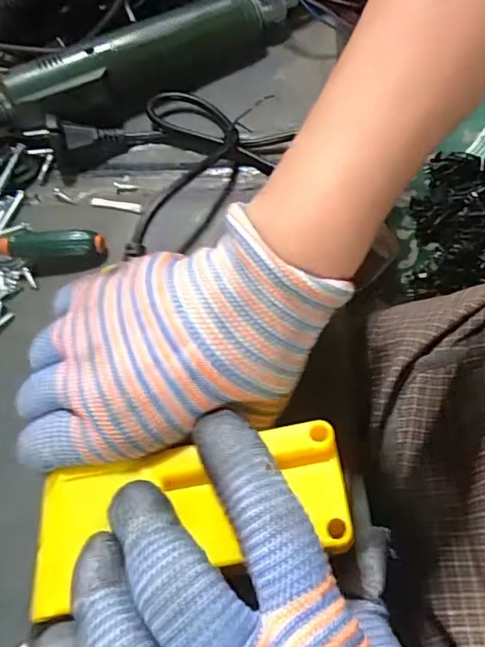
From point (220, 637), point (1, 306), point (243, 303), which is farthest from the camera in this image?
point (1, 306)

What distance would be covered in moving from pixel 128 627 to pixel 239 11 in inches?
14.78

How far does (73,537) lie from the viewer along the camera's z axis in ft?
0.640

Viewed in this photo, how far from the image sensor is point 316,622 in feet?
0.502

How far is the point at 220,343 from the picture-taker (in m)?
0.190

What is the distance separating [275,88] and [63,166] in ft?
0.523

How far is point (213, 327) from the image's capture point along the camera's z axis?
0.191 m

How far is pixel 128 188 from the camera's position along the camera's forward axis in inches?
13.37

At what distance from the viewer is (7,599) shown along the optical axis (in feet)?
0.771

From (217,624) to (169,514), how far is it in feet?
0.125

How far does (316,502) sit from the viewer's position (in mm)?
181

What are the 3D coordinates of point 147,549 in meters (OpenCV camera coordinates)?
(-0.026, 0.064, 0.158)

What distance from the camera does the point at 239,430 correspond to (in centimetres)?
18.6

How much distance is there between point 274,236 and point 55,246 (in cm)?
16.7

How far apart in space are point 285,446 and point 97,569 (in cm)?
6.9

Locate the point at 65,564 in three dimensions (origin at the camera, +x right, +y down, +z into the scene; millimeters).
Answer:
(-58, 81, 191)

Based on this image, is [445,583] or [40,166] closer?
[445,583]

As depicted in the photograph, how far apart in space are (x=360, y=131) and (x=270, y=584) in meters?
0.156

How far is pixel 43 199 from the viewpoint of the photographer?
350 millimetres

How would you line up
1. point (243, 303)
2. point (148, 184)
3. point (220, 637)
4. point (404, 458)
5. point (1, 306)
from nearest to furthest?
1. point (220, 637)
2. point (243, 303)
3. point (1, 306)
4. point (148, 184)
5. point (404, 458)

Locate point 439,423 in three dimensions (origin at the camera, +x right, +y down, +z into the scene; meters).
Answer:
(0.141, 0.070, 0.366)

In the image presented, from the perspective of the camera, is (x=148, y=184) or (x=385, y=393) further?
(x=385, y=393)
